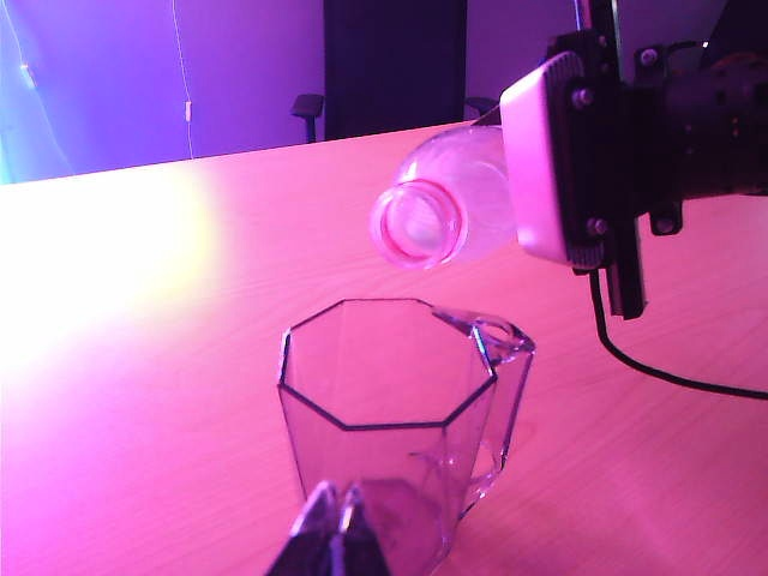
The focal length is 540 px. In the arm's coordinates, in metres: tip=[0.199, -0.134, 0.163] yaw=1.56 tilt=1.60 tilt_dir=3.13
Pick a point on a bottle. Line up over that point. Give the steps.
Bottle: pixel (444, 213)
Spot straight below the gripper: below the picture
Error right in the picture ≈ 0.027 m
Error up in the picture ≈ 0.125 m
Picture right, in the arm's axes = (cos(yaw), sin(yaw)) = (cos(1.56), sin(1.56)) = (0.011, 1.000)
Picture up, in the arm's axes = (-sin(yaw), cos(yaw)) = (-1.000, 0.011)
Move = error right × picture right + error up × picture up = 0.027 × (0.011, 1.000) + 0.125 × (-1.000, 0.011) = (-0.125, 0.028) m
Target = tip + move = (0.199, -0.134) + (-0.125, 0.028) = (0.074, -0.106) m
Distance to move = √((-0.125)² + 0.028²) = 0.128 m
Lined up to begin with (within 0.02 m)? 0.128 ≥ 0.02, so no
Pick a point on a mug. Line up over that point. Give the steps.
Mug: pixel (401, 390)
Spot straight below the gripper: below the picture
Error right in the picture ≈ 0.011 m
Error up in the picture ≈ 0.134 m
Picture right, in the arm's axes = (cos(yaw), sin(yaw)) = (cos(1.56), sin(1.56)) = (0.011, 1.000)
Picture up, in the arm's axes = (-sin(yaw), cos(yaw)) = (-1.000, 0.011)
Move = error right × picture right + error up × picture up = 0.011 × (0.011, 1.000) + 0.134 × (-1.000, 0.011) = (-0.134, 0.012) m
Target = tip + move = (0.199, -0.134) + (-0.134, 0.012) = (0.065, -0.122) m
Distance to move = √((-0.134)² + 0.012²) = 0.135 m
Lined up to begin with (within 0.02 m)? 0.135 ≥ 0.02, so no
